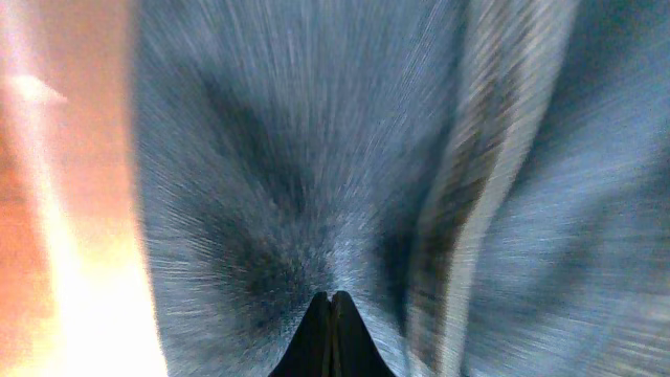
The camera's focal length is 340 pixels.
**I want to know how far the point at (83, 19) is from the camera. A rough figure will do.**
20 cm

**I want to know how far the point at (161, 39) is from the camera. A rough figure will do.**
20 cm

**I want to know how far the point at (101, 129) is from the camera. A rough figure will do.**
22 cm

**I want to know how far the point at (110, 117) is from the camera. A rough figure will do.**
22 cm

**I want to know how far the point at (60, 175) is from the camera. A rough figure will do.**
24 cm

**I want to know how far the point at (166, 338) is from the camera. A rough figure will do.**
25 cm

